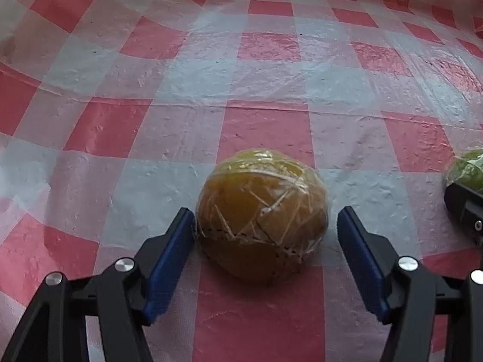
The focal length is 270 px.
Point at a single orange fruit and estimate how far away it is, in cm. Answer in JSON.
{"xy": [263, 214], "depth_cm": 9.7}
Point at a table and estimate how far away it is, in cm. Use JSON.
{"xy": [268, 66], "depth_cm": 21.4}
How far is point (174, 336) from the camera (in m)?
0.09
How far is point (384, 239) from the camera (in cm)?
8.9
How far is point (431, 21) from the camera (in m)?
0.37
